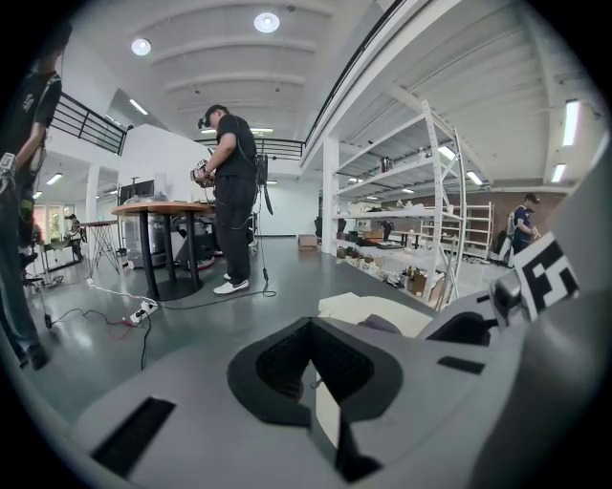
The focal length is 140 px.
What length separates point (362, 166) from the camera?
6.780 ft

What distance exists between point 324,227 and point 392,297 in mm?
1915

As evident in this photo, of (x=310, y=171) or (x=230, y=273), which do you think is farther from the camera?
(x=310, y=171)

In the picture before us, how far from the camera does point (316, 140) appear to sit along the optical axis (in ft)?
9.91

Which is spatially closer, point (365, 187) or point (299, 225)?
point (365, 187)

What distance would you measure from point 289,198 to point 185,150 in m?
3.87

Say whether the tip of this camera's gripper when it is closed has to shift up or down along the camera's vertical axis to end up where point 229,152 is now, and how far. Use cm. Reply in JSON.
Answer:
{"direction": "up", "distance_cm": 74.4}

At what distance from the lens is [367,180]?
161.9cm

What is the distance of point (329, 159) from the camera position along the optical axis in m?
2.51

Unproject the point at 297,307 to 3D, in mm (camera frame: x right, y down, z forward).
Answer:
(-71, 448, 1003)

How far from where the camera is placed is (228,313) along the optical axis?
0.85 meters

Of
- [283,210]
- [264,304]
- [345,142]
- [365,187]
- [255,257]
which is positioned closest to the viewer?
[264,304]

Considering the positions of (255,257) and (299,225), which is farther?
(299,225)

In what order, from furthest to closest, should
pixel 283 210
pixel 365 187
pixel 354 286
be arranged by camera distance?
pixel 283 210 → pixel 365 187 → pixel 354 286

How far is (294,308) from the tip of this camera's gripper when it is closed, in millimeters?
969

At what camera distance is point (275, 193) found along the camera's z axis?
215.72 inches

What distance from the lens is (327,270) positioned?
1816 millimetres

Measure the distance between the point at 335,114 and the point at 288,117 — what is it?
4.86 m

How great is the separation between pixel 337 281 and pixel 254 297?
835 mm

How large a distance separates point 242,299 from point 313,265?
1189 mm

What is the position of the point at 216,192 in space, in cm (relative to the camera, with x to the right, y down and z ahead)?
(-70.5, -41.5, 97.2)

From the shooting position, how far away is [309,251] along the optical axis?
3018 millimetres

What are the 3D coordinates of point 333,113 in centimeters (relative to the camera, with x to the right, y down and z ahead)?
(46.4, -241.2, 204.3)

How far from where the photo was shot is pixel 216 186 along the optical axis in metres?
0.96

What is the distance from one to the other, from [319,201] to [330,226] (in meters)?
3.65

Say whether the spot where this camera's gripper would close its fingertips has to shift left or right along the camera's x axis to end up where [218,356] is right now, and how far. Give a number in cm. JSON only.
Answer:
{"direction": "left", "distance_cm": 41.9}

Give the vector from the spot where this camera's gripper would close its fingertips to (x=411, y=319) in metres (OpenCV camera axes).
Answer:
(0.199, 0.094, 0.122)
